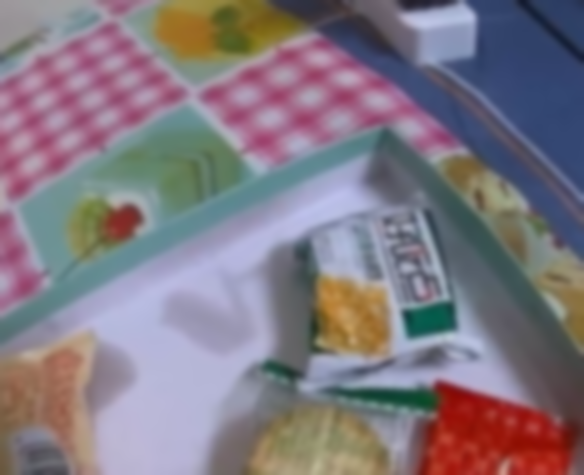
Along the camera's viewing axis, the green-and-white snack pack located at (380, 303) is 190 mm out.
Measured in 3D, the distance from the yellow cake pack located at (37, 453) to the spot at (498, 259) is 185 mm.
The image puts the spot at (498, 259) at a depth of 203 mm.
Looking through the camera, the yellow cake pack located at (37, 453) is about 156 mm away.
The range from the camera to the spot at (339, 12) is 356 mm.
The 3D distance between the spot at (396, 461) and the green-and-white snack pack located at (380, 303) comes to 55 mm.
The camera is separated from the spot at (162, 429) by 198 mm.
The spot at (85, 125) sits 315 mm from the camera.
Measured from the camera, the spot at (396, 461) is 165 mm away.
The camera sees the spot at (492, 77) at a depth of 304 mm.
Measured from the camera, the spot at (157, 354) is 218 mm away.
